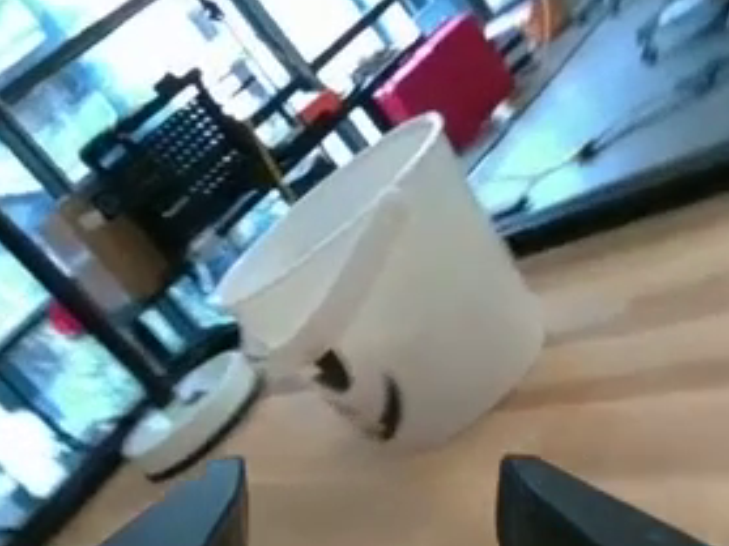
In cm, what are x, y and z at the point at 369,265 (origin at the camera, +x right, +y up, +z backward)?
(0.2, 0.3, -36.7)

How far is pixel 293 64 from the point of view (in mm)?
4505

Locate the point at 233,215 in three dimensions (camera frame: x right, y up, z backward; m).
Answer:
(-0.397, 0.170, -2.565)

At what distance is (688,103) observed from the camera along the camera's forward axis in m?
3.14

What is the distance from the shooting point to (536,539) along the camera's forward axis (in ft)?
0.30

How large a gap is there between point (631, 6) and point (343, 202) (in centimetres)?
445.8

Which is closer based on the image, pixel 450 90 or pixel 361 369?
pixel 361 369

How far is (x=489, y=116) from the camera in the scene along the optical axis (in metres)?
4.47

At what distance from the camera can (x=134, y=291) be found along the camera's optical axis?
2.41 meters

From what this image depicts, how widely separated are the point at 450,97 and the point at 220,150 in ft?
6.68

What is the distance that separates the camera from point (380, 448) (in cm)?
45.7

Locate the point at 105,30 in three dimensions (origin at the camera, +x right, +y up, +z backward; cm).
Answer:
(-123.8, 115.3, -407.4)

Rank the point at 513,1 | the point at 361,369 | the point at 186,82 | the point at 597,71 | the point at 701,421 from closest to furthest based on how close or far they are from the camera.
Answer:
the point at 701,421 → the point at 361,369 → the point at 186,82 → the point at 597,71 → the point at 513,1

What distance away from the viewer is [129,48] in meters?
4.12

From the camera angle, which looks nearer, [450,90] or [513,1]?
[450,90]

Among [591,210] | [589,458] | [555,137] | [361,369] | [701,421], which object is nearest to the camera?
[701,421]

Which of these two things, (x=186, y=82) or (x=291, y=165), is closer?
(x=186, y=82)

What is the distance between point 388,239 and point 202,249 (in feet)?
7.25

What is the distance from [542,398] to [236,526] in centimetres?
32.0

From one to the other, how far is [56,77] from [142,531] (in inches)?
164.88

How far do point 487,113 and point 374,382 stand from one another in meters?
4.19

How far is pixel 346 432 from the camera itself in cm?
50.3

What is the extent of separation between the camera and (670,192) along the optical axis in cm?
45.9
